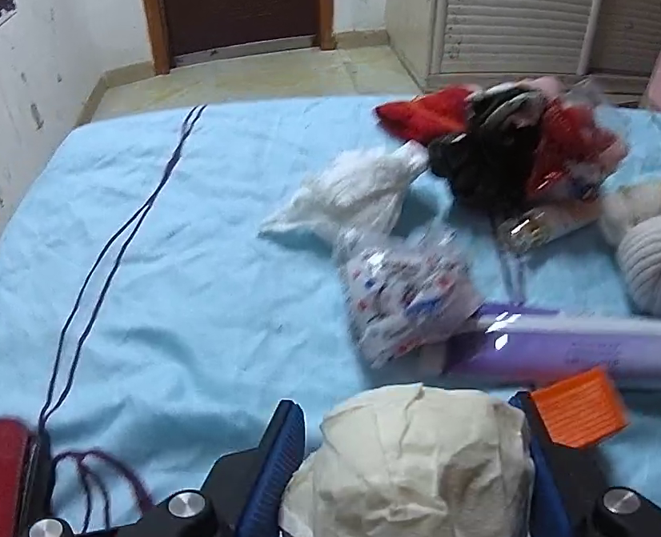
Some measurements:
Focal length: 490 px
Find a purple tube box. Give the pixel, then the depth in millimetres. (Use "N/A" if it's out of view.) [584, 352], 168 mm
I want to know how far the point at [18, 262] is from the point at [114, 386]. approx. 124 mm
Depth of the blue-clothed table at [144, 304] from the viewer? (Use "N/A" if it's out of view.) approx. 223 mm
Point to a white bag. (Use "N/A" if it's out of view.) [344, 200]
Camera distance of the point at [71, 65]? approx. 1794 mm
